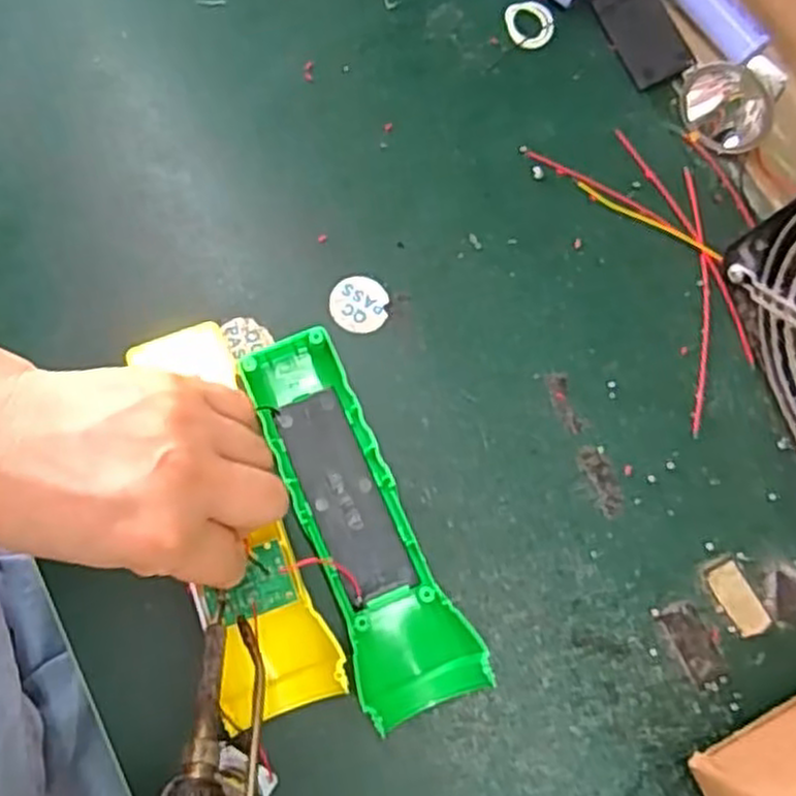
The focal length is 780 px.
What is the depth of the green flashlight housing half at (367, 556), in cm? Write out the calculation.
Edge pixels: (274, 341), (435, 709)
Physical size ≈ 17.0 cm
Apparent size = √((435 − 274)² + (709 − 341)²) = 402 px
Depth = focal length × physical size ÷ apparent size = 780 × 17.0 ÷ 402 = 33.0 cm
